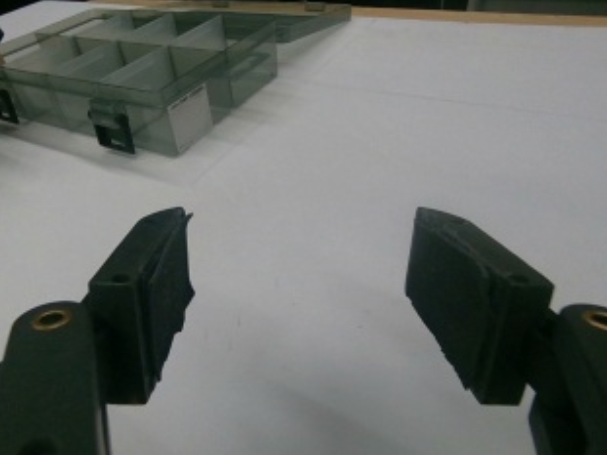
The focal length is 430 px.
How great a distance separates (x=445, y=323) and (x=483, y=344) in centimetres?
1.2

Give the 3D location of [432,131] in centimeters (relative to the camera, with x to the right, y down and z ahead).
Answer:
(7.3, -5.5, 25.0)

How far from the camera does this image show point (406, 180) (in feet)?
0.71

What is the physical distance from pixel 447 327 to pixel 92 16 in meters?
0.39

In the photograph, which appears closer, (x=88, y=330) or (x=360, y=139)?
(x=88, y=330)

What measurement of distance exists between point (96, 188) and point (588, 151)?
0.26 meters

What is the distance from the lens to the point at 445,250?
0.295 feet

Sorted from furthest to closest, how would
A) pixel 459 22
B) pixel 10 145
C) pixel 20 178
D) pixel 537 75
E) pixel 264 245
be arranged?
pixel 459 22 > pixel 537 75 > pixel 10 145 > pixel 20 178 > pixel 264 245

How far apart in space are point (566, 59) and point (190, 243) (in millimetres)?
295

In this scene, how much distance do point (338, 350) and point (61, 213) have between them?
158 millimetres

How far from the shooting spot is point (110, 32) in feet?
1.10

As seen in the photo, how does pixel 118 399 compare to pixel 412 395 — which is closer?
pixel 118 399

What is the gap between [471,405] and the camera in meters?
0.13

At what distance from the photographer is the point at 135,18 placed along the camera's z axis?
0.34 metres

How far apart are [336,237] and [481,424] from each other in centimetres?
8.9

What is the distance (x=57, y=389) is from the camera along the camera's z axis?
50 millimetres

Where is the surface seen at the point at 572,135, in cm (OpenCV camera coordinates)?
(14.4, -4.9, 24.1)

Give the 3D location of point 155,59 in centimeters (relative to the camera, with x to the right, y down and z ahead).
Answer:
(-9.6, -10.8, 26.5)

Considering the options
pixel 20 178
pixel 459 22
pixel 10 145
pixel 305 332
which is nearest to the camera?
pixel 305 332

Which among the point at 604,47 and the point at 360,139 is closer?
the point at 360,139

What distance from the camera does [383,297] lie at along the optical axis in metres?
0.16

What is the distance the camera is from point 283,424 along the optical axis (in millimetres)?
129

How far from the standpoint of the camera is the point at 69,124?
268mm
